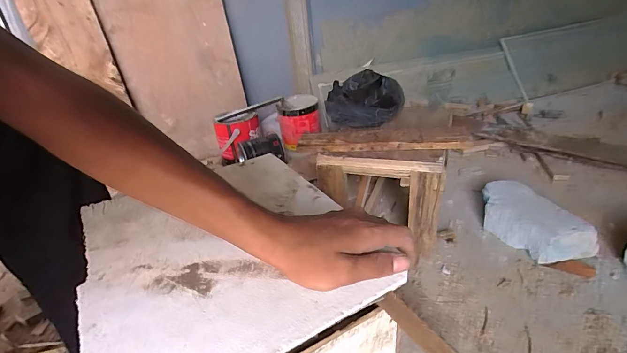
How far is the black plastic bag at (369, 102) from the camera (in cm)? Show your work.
Edge pixels: (324, 100), (404, 100)
True size ≈ 18.9 cm
Size in pixels = 404 − 324 = 80 px
Focal length ≈ 340 px
Depth = focal length × true size ÷ size in pixels = 340 × 18.9 ÷ 80 = 80.3 cm
